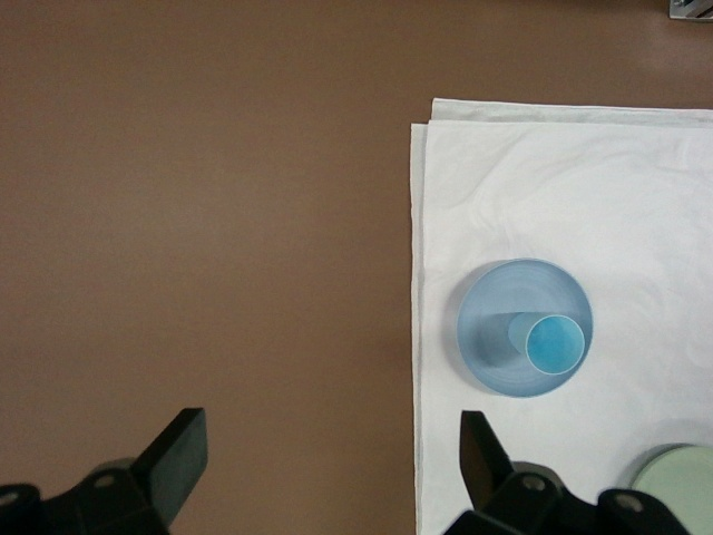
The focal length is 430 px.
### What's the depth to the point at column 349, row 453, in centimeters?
Roughly 62.9 centimeters from the viewpoint.

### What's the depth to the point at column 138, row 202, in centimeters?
Roughly 59.9 centimeters from the viewpoint.

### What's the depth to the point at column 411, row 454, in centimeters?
Roughly 63.2 centimeters from the viewpoint.

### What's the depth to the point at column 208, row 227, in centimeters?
Roughly 60.4 centimeters from the viewpoint.

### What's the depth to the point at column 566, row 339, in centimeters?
Roughly 56.3 centimeters from the viewpoint.

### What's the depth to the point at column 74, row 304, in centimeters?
Roughly 60.3 centimeters from the viewpoint.

